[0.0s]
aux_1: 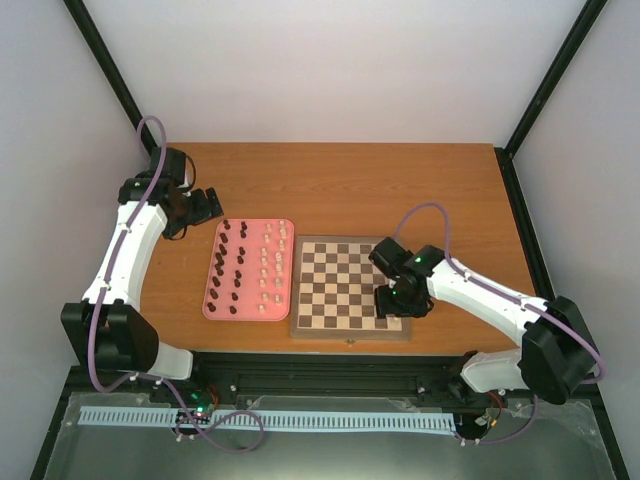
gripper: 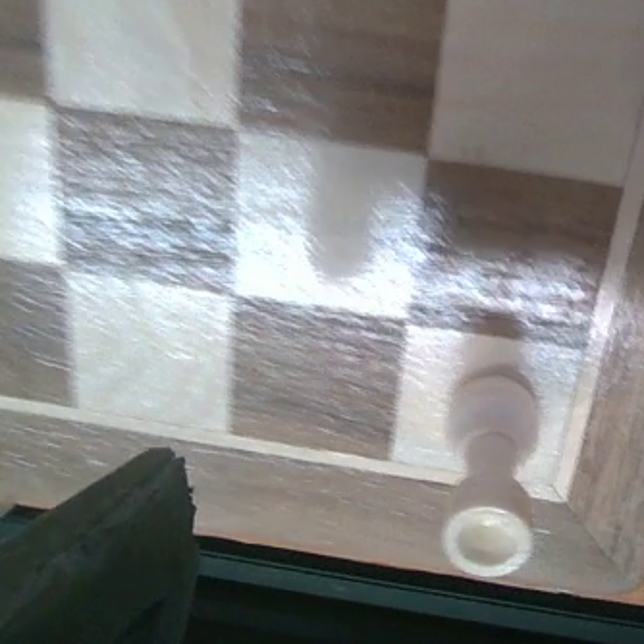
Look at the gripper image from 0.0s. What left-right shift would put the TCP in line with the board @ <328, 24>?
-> left: 1.6 centimeters
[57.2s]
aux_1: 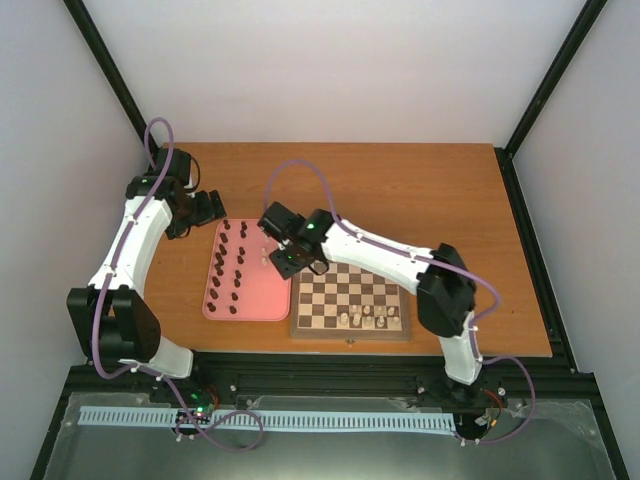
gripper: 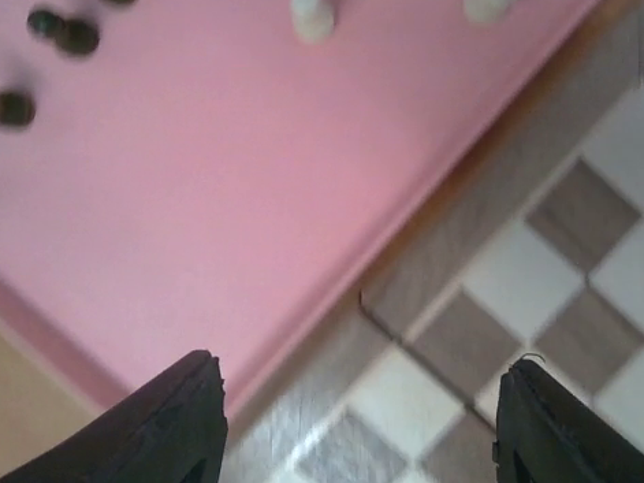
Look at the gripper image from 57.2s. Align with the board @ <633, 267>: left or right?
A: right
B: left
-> A: right
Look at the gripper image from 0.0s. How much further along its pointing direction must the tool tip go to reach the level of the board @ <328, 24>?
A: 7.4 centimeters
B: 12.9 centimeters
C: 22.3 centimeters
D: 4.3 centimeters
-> D: 4.3 centimeters
